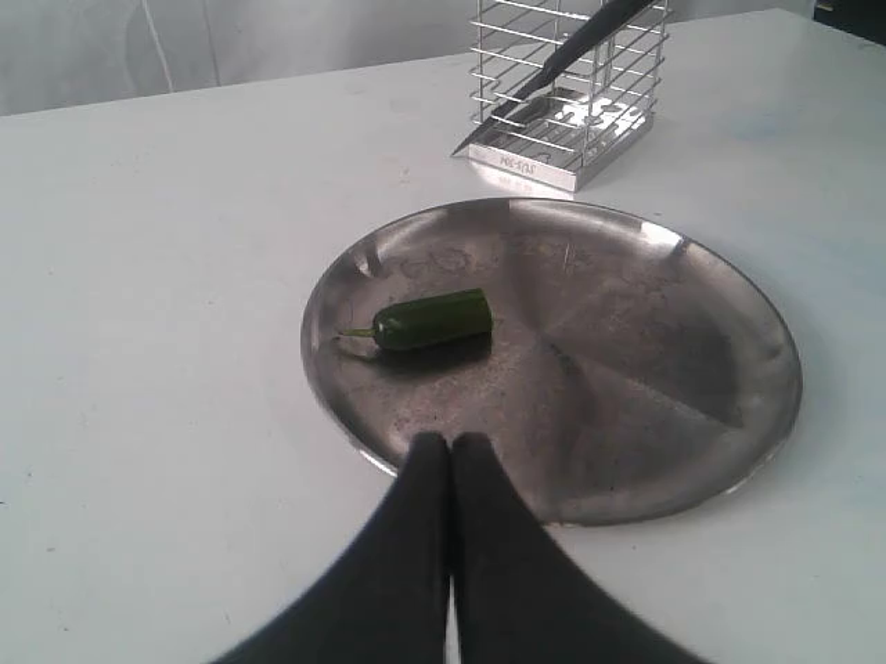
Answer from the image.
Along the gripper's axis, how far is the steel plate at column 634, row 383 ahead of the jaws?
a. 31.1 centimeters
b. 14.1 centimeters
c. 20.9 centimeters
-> c. 20.9 centimeters
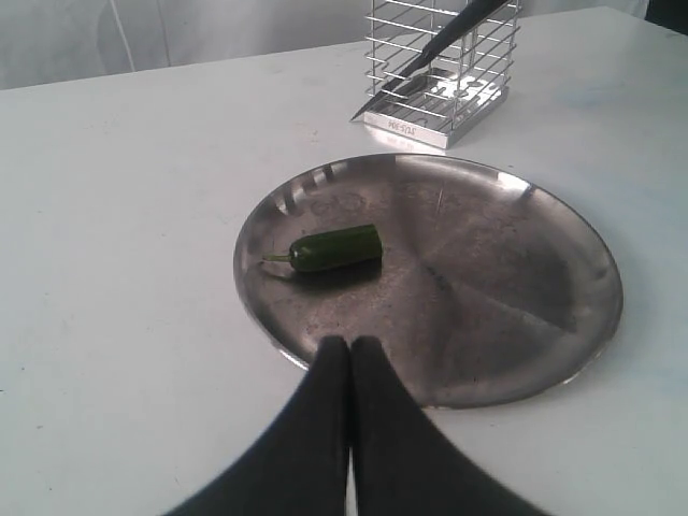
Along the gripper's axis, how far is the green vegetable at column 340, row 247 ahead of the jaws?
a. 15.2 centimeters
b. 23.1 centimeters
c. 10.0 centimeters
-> b. 23.1 centimeters
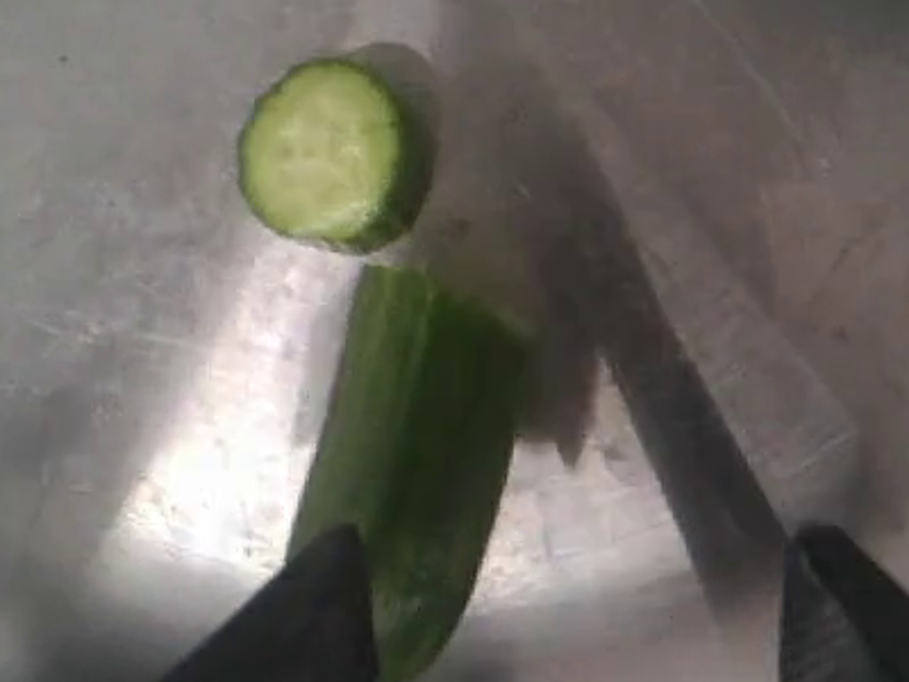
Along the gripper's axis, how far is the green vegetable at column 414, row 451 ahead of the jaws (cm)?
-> 1.7 centimeters
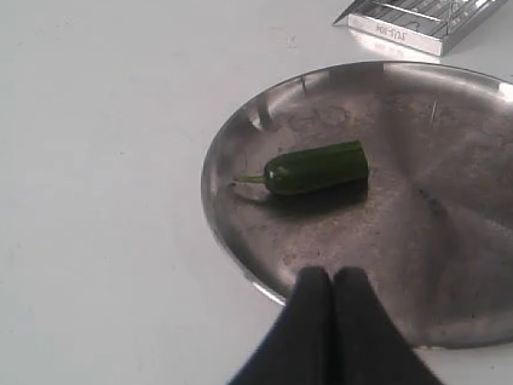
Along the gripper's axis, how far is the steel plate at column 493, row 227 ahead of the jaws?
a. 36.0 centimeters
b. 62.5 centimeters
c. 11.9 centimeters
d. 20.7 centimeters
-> d. 20.7 centimeters
